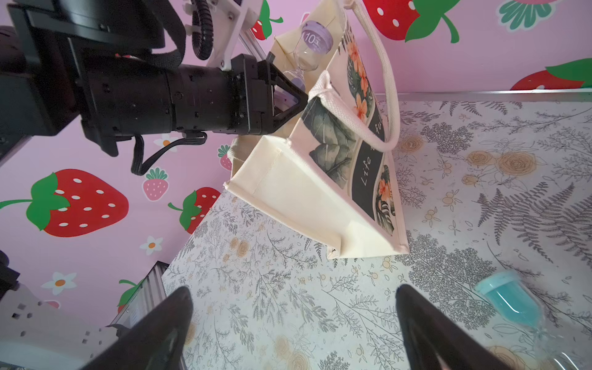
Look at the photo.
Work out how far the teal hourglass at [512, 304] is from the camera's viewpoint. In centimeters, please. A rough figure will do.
21 cm
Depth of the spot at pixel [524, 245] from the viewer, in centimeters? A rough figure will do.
25 cm
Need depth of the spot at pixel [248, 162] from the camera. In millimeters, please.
219 mm
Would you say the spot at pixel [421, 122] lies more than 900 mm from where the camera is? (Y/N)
N
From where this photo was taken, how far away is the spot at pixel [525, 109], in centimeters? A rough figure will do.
33 cm
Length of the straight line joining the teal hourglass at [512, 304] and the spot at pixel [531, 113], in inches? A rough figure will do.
11 in
